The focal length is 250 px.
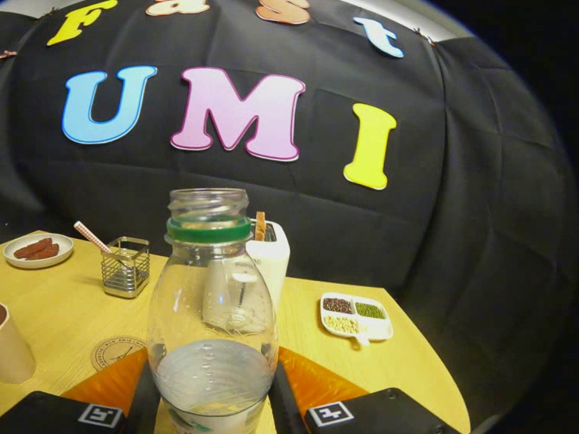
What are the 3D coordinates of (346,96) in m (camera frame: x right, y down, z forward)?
(0.196, -0.408, 0.666)

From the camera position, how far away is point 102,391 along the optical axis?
57 mm

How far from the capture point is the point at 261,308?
0.095 metres

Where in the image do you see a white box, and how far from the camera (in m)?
(272, 256), 0.325 m

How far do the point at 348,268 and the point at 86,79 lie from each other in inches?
42.91

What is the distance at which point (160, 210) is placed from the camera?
625 mm

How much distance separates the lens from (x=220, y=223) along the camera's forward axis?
3.42 inches

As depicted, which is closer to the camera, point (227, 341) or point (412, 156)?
point (227, 341)

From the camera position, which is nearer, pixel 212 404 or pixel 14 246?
pixel 212 404

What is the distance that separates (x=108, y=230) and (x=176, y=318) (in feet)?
2.362

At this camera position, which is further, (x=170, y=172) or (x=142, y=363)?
(x=170, y=172)

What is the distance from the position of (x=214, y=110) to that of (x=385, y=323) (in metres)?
0.698

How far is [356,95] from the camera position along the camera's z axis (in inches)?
26.46

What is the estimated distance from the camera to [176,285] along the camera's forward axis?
0.084 metres

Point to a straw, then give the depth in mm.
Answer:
(92, 237), 320 mm

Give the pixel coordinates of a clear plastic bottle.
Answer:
(213, 328)

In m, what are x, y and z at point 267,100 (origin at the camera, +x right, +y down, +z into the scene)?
(-0.036, -0.362, 0.626)

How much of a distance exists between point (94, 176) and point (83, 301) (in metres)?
0.462

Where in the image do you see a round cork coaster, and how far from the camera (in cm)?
[115, 350], 22.5 cm

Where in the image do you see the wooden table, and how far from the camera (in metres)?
(62, 312), 0.260 metres

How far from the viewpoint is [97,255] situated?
50.5 centimetres

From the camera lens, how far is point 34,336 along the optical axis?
0.182 metres
